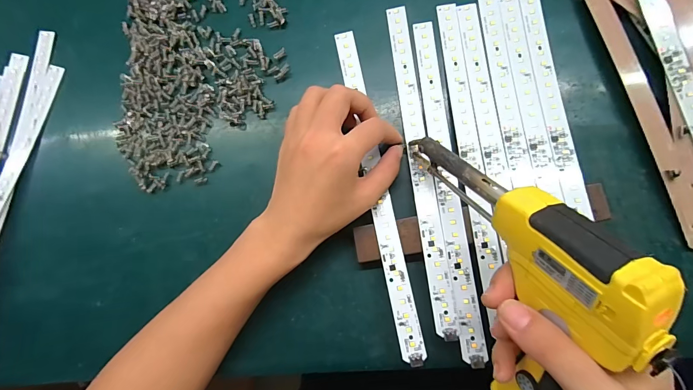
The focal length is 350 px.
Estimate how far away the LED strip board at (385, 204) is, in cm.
28.9
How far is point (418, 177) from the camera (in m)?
0.284
